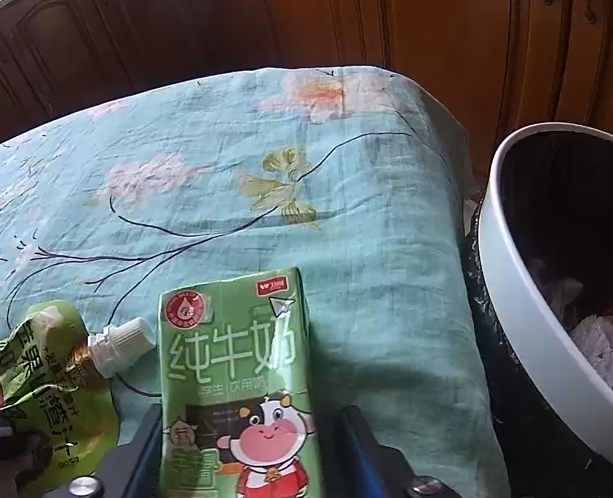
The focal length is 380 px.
Q1. Which is at less depth: point (280, 96) or point (373, 184)?
A1. Point (373, 184).

Q2. Depth to point (107, 69), please.
A2. 113.4 centimetres.

Q3. Point (251, 425) to point (107, 69), how far?
A3. 144.2 centimetres.

Q4. Distance of point (537, 200) from the lens?
A4. 19.4 centimetres.

Q5. What distance separates point (364, 80) from the camera?
A5. 26.3 centimetres.

Q6. I'd like the distance from the camera to point (251, 425).
A6. 8.7 centimetres.

